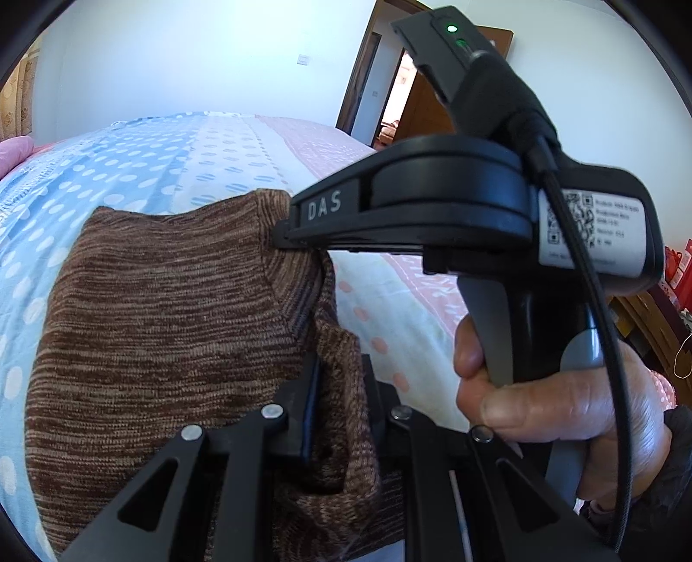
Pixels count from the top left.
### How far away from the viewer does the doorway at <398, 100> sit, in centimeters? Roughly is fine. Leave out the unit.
323

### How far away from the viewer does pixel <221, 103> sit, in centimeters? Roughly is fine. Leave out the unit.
141

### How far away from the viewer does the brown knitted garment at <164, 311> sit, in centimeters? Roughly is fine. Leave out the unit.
14

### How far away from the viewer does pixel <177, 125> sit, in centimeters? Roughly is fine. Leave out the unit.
63

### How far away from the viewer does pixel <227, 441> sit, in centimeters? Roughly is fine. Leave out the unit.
7

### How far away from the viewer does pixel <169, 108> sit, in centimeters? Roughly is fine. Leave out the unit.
124

